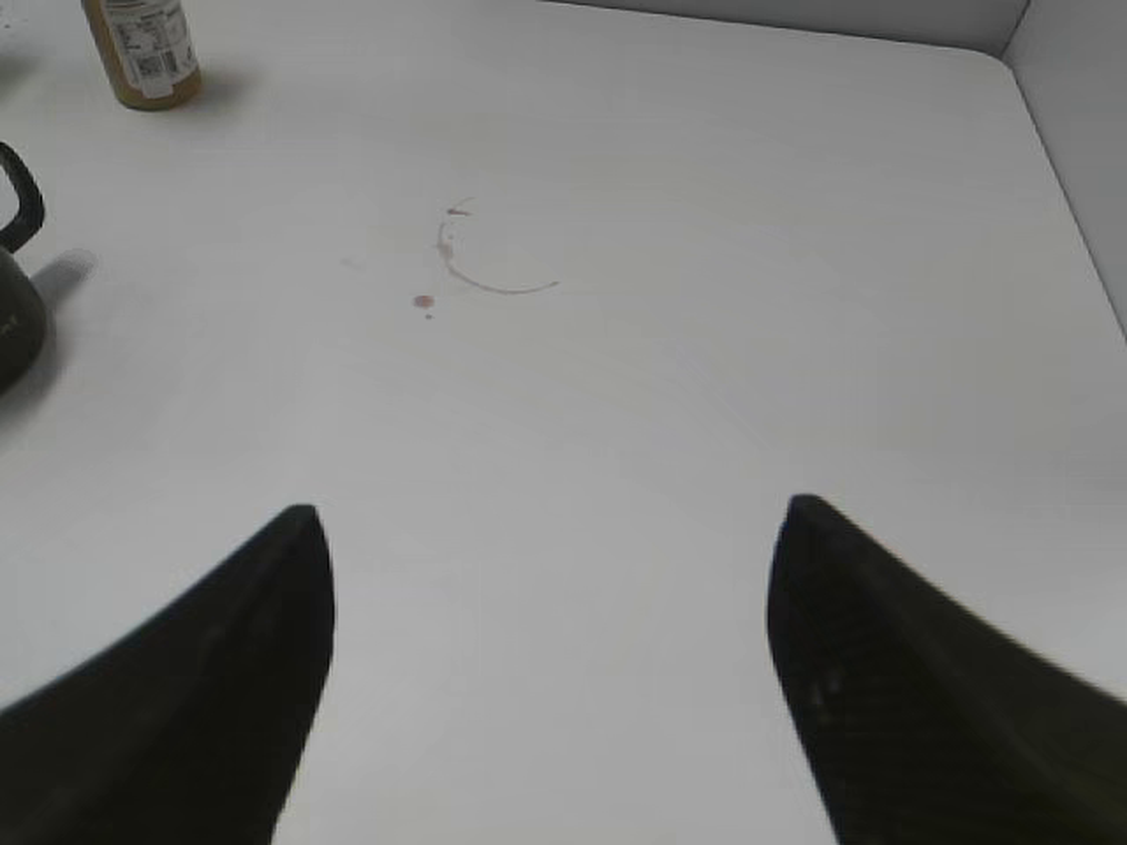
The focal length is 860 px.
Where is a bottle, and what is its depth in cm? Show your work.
Position in the image: (143, 39)
Opposite edges: (102, 61), (189, 35)
Size in the image = sqrt((189 - 102)**2 + (61 - 35)**2) = 91 px
Real size ~ 5.0 cm
Distance from the camera = focal length * real size / size in the image = 860 * 5.0 / 91 = 47.3 cm
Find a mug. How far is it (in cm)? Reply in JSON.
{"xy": [22, 307], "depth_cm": 37.8}
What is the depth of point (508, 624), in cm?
33.7
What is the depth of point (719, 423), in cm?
40.4
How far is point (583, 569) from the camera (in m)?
0.353
